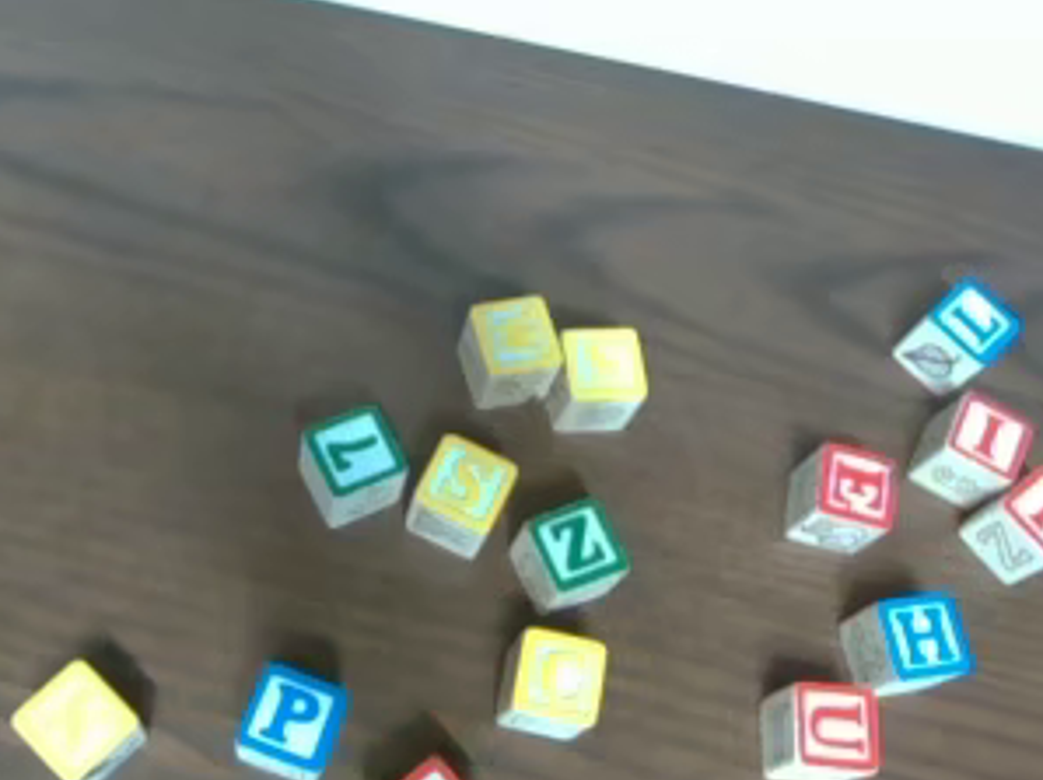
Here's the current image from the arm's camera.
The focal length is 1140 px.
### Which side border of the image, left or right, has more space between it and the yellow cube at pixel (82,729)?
Right.

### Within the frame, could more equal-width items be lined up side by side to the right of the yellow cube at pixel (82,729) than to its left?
Yes.

